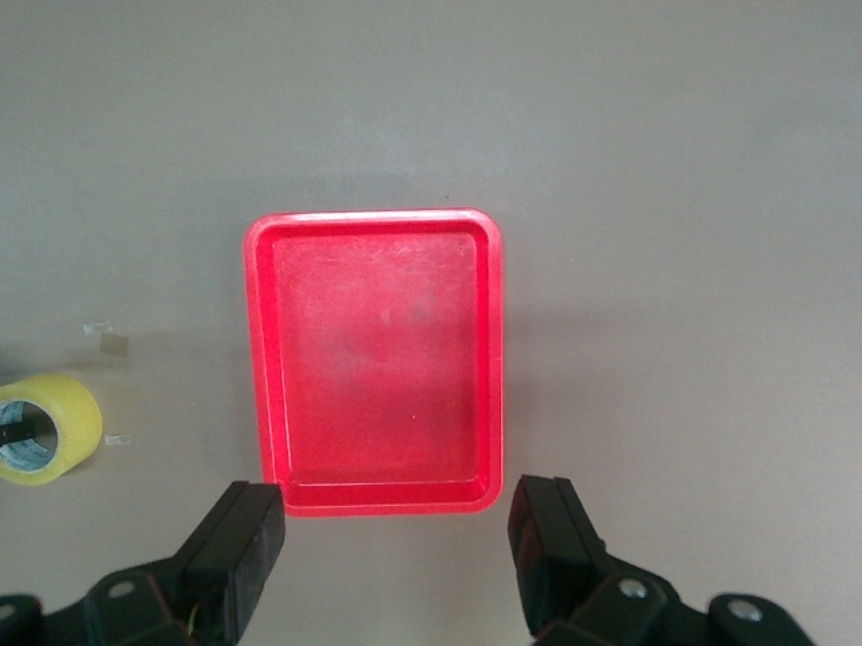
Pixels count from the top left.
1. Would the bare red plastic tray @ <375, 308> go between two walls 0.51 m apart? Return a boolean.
True
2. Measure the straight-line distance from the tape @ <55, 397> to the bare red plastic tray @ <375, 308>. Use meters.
0.354 m.
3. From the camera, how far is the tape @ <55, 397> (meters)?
0.552 m.
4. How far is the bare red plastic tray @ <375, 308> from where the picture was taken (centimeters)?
57.0 cm.
